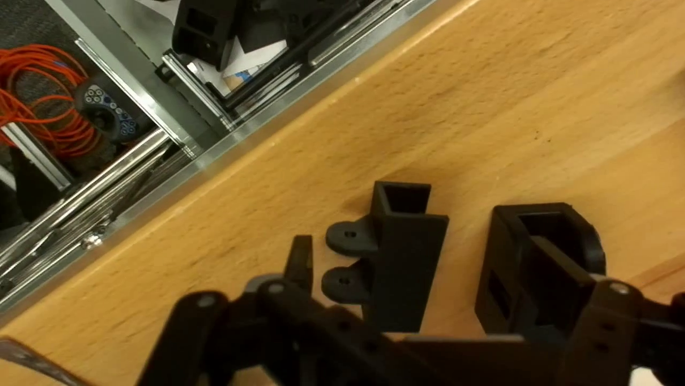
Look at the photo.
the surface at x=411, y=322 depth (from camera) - 0.214 m
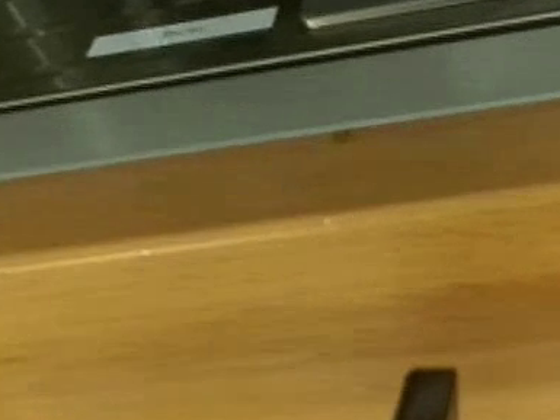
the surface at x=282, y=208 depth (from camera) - 0.292 m
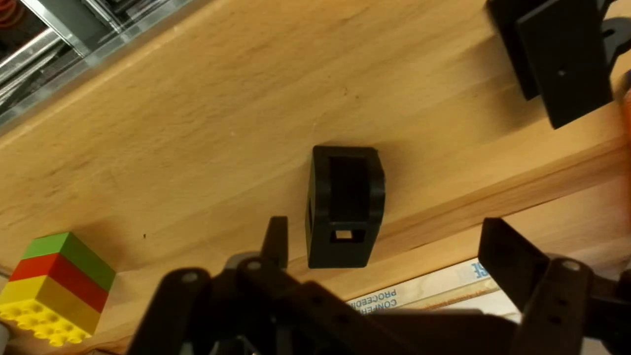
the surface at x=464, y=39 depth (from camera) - 0.203 m
